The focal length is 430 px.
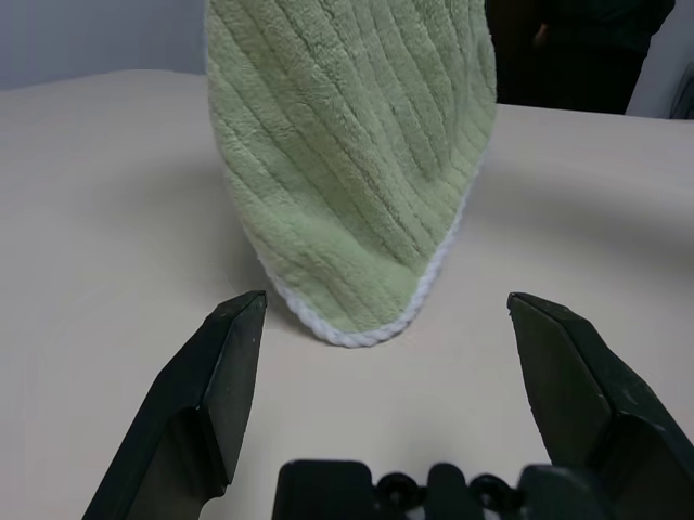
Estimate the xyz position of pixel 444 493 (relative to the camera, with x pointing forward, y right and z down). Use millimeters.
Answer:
(59, 13, 32)

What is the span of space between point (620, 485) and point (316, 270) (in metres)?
0.170

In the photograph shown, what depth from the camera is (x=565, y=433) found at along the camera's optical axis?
86 mm

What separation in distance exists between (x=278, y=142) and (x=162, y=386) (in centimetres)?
14.6

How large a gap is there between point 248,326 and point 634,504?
0.281ft

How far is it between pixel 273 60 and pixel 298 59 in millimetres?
11

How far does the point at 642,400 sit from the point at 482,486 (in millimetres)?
35

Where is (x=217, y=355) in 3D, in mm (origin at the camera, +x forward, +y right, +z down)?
(86, -26, 19)

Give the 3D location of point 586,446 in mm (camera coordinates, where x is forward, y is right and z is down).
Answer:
(78, 44, 34)

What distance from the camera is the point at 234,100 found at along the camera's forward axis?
0.610ft

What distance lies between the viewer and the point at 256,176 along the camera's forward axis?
20.4 centimetres

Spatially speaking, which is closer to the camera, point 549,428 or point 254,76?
point 549,428

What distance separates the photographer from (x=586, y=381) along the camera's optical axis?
8.0cm

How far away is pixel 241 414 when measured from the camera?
9.7 cm

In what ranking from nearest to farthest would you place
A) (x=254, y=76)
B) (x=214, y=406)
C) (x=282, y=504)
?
(x=282, y=504) < (x=214, y=406) < (x=254, y=76)

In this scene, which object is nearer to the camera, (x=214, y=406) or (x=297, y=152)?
(x=214, y=406)

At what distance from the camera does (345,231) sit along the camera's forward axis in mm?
234

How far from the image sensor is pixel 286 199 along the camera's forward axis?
215mm

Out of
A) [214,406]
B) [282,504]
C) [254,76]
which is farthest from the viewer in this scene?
[254,76]

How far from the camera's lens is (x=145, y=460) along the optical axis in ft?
0.213

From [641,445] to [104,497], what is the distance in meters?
0.084

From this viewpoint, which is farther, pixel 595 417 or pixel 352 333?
pixel 352 333

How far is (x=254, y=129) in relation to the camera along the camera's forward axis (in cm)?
19.4
